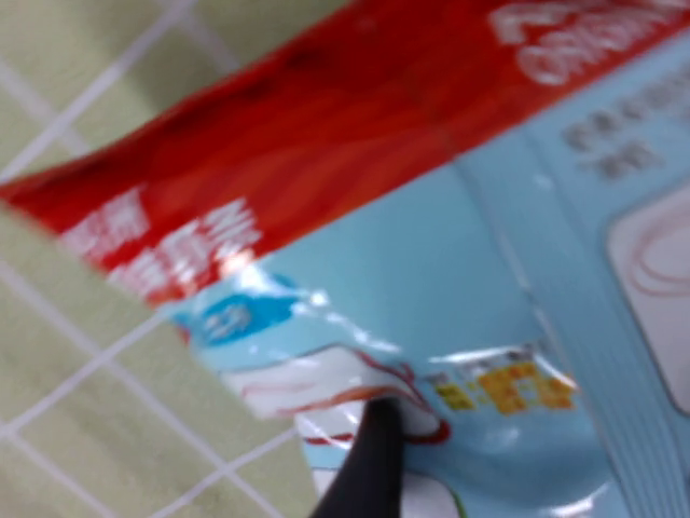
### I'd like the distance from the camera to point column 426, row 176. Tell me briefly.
93 mm or so.

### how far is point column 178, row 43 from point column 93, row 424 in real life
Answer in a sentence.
That's roughly 103 mm.

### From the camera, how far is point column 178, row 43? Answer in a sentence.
I'd say 134 mm.

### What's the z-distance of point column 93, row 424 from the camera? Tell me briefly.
177 mm, roughly.

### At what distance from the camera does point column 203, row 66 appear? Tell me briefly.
136 mm from the camera.

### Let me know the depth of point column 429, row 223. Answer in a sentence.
It's about 95 mm away.

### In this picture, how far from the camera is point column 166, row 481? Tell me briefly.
Roughly 185 mm.

